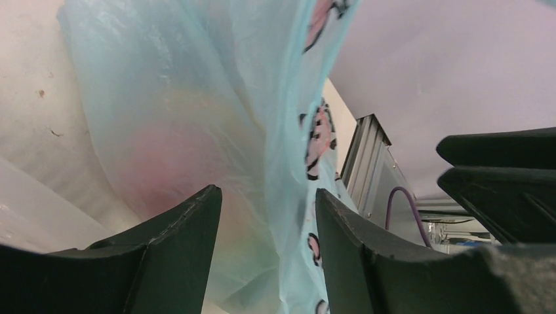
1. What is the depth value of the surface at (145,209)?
Its depth is about 23.0 cm.
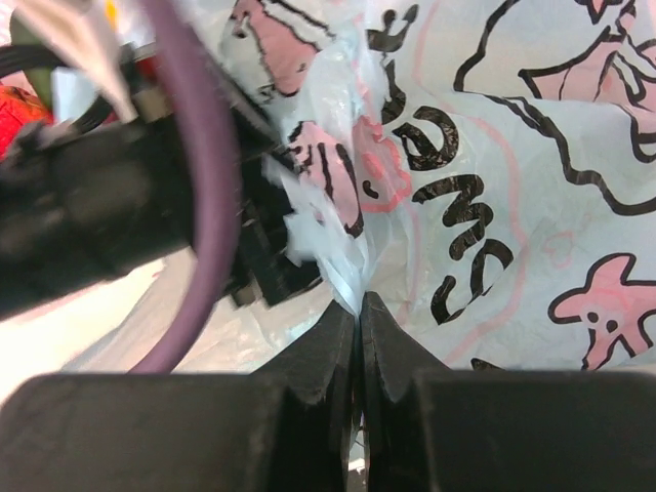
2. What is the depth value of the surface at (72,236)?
Its depth is about 16.3 cm.
